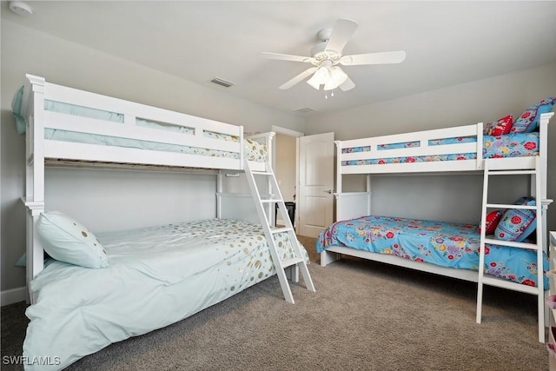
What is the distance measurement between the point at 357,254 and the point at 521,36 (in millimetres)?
2525

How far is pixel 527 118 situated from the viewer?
7.14 feet

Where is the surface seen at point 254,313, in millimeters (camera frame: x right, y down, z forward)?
(-188, 1003, 1971)

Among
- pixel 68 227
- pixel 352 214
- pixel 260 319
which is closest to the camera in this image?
pixel 68 227

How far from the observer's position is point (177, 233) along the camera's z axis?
94.4 inches

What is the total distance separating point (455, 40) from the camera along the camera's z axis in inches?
90.4

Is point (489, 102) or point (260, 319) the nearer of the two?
point (260, 319)

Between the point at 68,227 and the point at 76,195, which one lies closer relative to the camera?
the point at 68,227

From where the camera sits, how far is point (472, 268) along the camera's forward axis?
2.09 m

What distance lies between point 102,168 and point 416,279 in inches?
138

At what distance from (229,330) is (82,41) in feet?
9.45

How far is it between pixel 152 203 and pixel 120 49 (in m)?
1.63

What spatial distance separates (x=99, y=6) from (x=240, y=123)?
2.14 meters

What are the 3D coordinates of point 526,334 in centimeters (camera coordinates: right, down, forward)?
(168, 101, 170)

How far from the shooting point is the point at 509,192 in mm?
2984

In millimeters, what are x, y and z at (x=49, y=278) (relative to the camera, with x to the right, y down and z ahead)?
(-1170, 477, 1287)

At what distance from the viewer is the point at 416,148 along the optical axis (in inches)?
107

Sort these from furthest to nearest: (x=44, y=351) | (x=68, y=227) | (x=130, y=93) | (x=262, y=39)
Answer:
(x=130, y=93) → (x=262, y=39) → (x=68, y=227) → (x=44, y=351)

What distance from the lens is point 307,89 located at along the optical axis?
3514 millimetres

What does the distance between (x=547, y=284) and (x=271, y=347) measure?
2.01m

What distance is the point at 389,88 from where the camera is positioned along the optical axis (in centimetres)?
344

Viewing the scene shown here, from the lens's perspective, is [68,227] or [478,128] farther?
[478,128]

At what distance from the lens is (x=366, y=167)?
10.0ft
